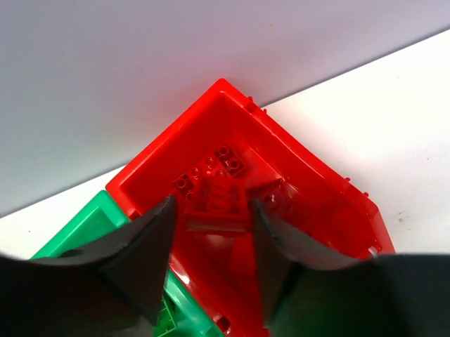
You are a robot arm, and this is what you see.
If you guide a person sharing the camera's view toward the red bin seen at x=309, y=175 by clock directions, with 12 straight ahead, is it closer to 9 o'clock or 3 o'clock?
=> 3 o'clock
To centre the green bin seen at x=81, y=228 by trimming the frame, which side should I trim, right or left?
=> right
Swinging the camera to the right, is the red bin seen at x=309, y=175 lost from view later or earlier than the middle of the current shot?
=> later
